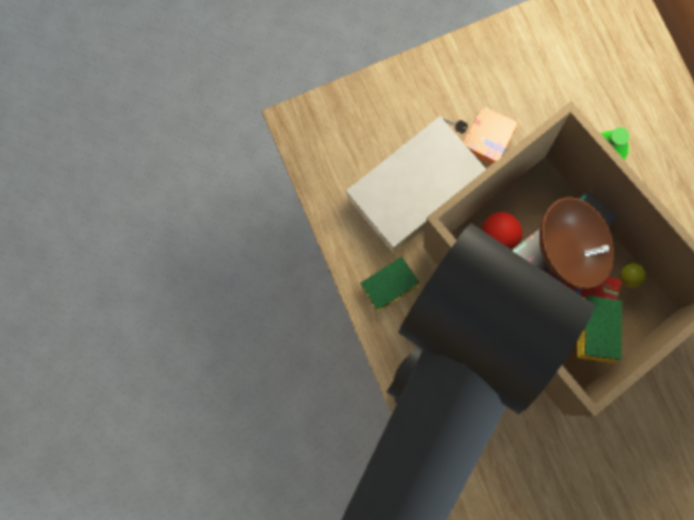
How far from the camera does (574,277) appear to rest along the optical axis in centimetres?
122.0

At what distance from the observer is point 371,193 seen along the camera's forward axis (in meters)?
1.36

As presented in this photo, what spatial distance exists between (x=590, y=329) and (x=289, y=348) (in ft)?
3.31

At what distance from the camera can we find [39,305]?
2111 mm

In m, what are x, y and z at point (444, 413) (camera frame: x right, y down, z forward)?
(0.076, 0.119, 0.573)

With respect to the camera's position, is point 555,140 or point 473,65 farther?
point 473,65

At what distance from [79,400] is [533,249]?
1362 mm

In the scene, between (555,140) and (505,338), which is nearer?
(505,338)

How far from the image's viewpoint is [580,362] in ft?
4.35

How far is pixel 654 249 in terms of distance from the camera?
4.108ft

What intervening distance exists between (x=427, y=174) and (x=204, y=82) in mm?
1059

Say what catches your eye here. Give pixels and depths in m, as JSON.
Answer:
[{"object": "bowl", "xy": [576, 237], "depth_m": 1.256}, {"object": "sponge", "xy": [390, 284], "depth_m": 1.352}, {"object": "box", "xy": [414, 183], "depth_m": 1.357}]

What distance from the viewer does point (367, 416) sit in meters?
1.98

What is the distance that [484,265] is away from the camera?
21.83 inches

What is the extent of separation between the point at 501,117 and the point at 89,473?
141.8 centimetres

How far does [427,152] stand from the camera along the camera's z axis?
1.37m

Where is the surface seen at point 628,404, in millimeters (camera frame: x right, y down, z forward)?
(509, 260, 1306)
